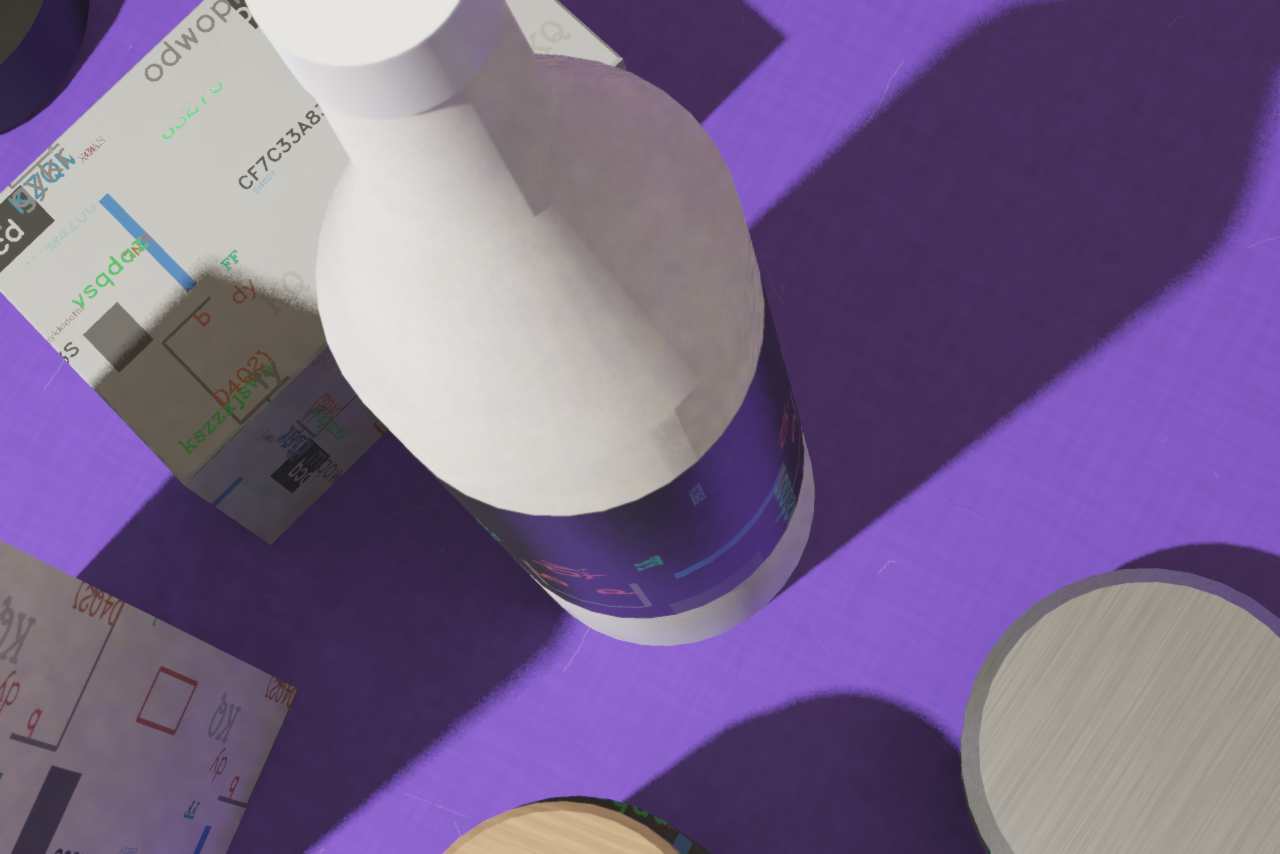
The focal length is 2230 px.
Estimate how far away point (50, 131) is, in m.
0.616
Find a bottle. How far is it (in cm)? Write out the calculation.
Location: (555, 310)
Edges: (335, 357), (752, 245)
Size in the image = √((752 - 335)² + (357 - 245)²) = 432 px
Real size ≈ 7.4 cm
Distance from the camera = focal length · real size / size in the image = 2230 · 7.4 / 432 = 38.2 cm
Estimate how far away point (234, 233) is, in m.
0.525
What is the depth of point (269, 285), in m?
0.520
